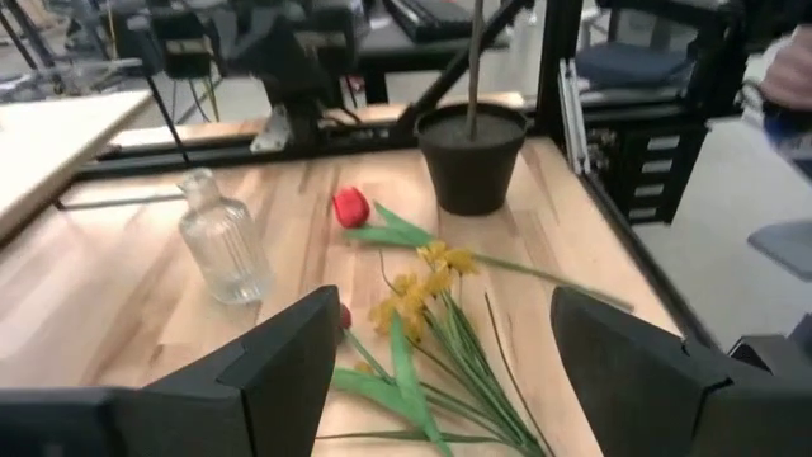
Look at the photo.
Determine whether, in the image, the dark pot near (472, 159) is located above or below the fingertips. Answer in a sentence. In the image, the dark pot near (472, 159) is above the fingertips.
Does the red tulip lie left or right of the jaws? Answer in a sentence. Compared with the jaws, the red tulip is off to the left.
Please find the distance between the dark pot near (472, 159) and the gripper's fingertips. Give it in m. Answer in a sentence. The dark pot sits 0.325 m from the gripper's fingertips.
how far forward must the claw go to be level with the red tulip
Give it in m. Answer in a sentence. For the fingertips to be even with the red tulip, the arm must advance 0.347 m.
